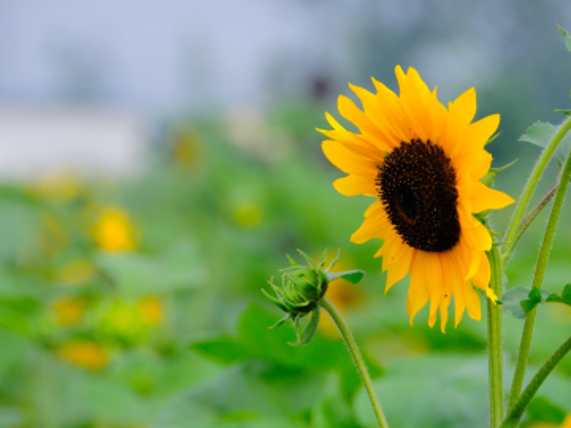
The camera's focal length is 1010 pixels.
Between the dark brown flower center at (421, 195) and the bright yellow bloom at (422, 191), how far is it in inches? Leave out the unit.
0.1
The dark brown flower center at (421, 195) — real length in inches? Leave out the unit.
2.2
Please tell me the depth of the bright yellow bloom at (422, 191) as seen from the camera. Use inches. Leave out the unit.
19.7
